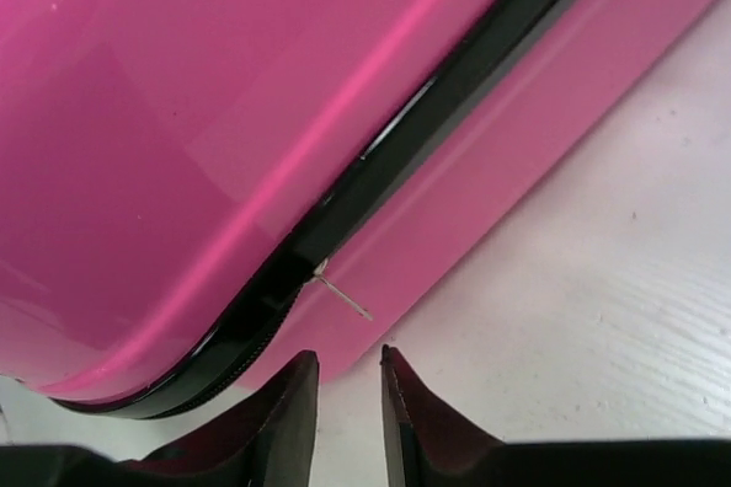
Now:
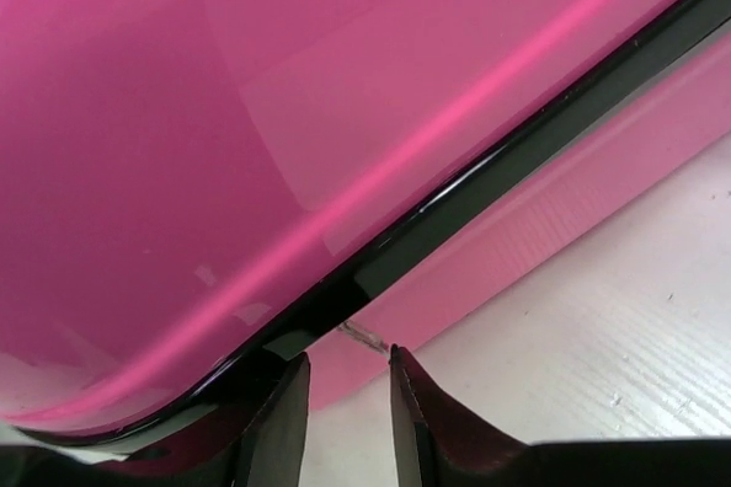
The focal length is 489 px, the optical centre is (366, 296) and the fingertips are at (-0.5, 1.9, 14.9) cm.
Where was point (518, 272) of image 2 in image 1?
[491, 219]
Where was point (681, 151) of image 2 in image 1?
[619, 83]
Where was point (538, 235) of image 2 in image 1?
[498, 182]
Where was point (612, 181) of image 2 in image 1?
[556, 118]
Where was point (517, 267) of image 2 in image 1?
[488, 214]
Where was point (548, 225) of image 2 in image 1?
[505, 171]
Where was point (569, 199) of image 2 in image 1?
[517, 143]
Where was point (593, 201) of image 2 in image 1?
[544, 141]
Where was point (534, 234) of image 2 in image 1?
[495, 178]
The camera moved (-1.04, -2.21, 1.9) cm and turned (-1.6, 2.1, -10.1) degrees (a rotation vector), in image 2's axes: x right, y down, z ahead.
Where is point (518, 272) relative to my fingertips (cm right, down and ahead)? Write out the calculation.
In image 1: (491, 219)
Lens distortion: small
Corrected for the turn = (491, 219) rotated by (1.6, -2.1, 10.1) degrees = (485, 227)
Disparity in y = 227 − 272 = -45 px
Pixels from centre = 227 − 296 = -69 px
Depth = (focal length × move down − pixels from centre × move ahead) ÷ disparity = (489 × (-2.21) − (-69) × 1.9) ÷ (-45) = (-1080.69 − (-131.1)) ÷ (-45) = -949.59 ÷ (-45) = 21.1 cm
Right of the camera = (x − centre x) × depth ÷ focal length = (518 − 366) × 21.1 ÷ 489 = 6.6 cm
Down from the camera = (y − centre y) × depth ÷ focal length = (272 − 296) × 21.1 ÷ 489 = -1.0 cm
From the fingertips = (right, down, depth) − fingertips = (6.6, -1.0, 21.1) − (-0.5, 1.9, 14.9) = (7.1, -2.9, 6.2) cm
Would closing now pinch that exact spot? no
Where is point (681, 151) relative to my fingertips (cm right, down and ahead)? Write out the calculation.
In image 1: (619, 83)
Lens distortion: small
Corrected for the turn = (619, 83) rotated by (1.6, -2.1, 10.1) degrees = (633, 117)
Disparity in x = 633 − 681 = -48 px
Pixels from centre = 633 − 366 = 267 px
Depth = (focal length × move right − pixels from centre × move ahead) ÷ disparity = (489 × (-1.04) − 267 × 1.9) ÷ (-48) = (-508.56 − 507.3) ÷ (-48) = -1015.86 ÷ (-48) = 21.2 cm
Right of the camera ≈ 13.9 cm
Down from the camera ≈ -6.4 cm
From the fingertips = (right, down, depth) − fingertips = (13.9, -6.4, 21.2) − (-0.5, 1.9, 14.9) = (14.4, -8.3, 6.3) cm
Would closing now pinch that exact spot? no
